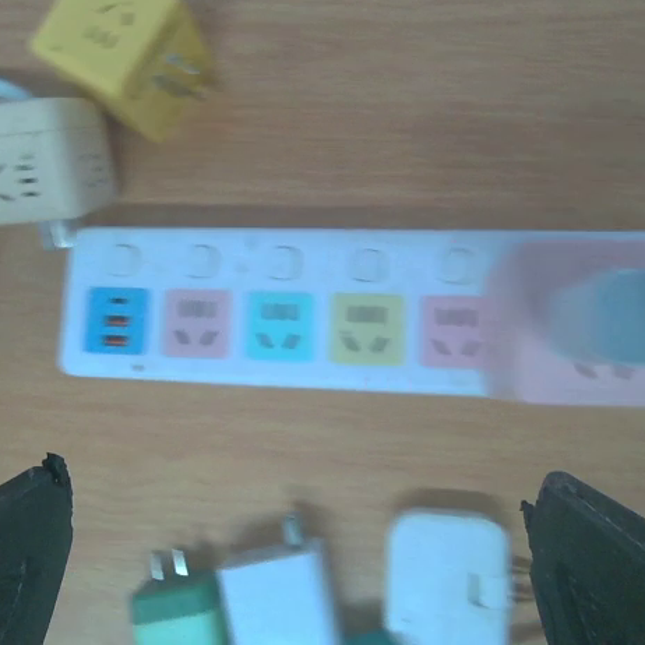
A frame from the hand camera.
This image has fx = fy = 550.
Q1. If this photo were printed and then turned round through a half circle, which side would the white plug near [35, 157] be on, right or left?
A1. right

Q2. If the image were flipped horizontally, which would be further left, the white power strip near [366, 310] or the white plug?
A2. the white power strip

Q3. If you average the pixel positions of the white power strip and the yellow cube adapter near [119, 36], is the result to the right or left of the white power strip?
A3. left

Q4. From the camera's view, which way, right or left, would the gripper need to slide to meet the yellow cube adapter?
A4. left

Q5. A graduated filter darkens the photo progressively toward its bottom edge. Which of the white power strip or the yellow cube adapter gets darkened more?
A5. the white power strip

